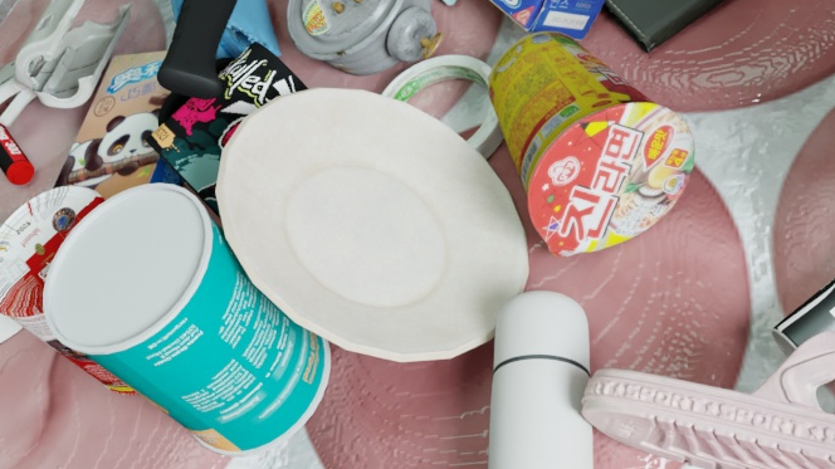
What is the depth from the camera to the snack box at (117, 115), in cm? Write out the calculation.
Edges: (116, 56), (116, 194)
True size across the line of sight ≈ 10.1 cm
Size in pixels = 194 - 56 = 138 px
Focal length ≈ 1150 px
Depth = focal length * true size / size in pixels = 1150 * 10.1 / 138 = 84.2 cm
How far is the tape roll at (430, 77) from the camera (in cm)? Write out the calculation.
Edges: (395, 76), (502, 142)
True size across the line of sight ≈ 8.3 cm
Size in pixels = sqrt((502 - 395)^2 + (142 - 76)^2) = 126 px
Depth = focal length * true size / size in pixels = 1150 * 8.3 / 126 = 75.8 cm
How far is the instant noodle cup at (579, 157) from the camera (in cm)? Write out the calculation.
Edges: (539, 32), (610, 247)
True size across the line of sight ≈ 13.3 cm
Size in pixels = sqrt((610 - 539)^2 + (247 - 32)^2) = 226 px
Depth = focal length * true size / size in pixels = 1150 * 13.3 / 226 = 67.7 cm
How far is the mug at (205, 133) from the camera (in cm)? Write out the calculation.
Edges: (271, 52), (177, 181)
True size across the line of sight ≈ 10.9 cm
Size in pixels = sqrt((271 - 177)^2 + (181 - 52)^2) = 160 px
Depth = focal length * true size / size in pixels = 1150 * 10.9 / 160 = 78.3 cm
